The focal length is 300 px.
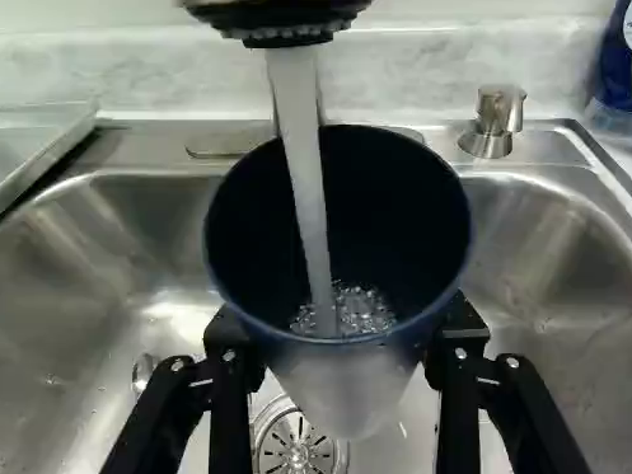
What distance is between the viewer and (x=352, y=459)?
12.69 inches

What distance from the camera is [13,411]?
0.301 m

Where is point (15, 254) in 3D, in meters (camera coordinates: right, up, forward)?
(-0.275, -0.016, 0.301)

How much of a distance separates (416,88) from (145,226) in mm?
357

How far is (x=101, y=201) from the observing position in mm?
348

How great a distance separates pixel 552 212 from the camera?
25.1 centimetres

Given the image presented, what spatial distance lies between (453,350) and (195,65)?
0.402 m

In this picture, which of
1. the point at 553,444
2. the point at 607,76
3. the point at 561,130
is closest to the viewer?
the point at 553,444

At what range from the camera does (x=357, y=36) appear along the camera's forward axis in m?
0.317

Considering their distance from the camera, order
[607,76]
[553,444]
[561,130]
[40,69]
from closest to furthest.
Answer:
[553,444], [607,76], [561,130], [40,69]

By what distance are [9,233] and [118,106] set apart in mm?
206

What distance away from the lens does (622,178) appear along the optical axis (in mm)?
243

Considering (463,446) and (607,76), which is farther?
(607,76)

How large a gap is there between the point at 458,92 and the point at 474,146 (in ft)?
0.305

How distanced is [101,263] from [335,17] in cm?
40.7

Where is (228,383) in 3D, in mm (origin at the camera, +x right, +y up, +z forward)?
(-32, -54, 118)

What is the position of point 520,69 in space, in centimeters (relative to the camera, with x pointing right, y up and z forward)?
(22.9, 18.8, 30.9)

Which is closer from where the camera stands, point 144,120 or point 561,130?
point 561,130

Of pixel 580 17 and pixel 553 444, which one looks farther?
pixel 580 17

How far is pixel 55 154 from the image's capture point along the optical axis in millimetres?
333

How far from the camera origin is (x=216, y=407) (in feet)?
0.360

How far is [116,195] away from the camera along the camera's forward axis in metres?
0.347

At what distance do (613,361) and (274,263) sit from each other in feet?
0.884
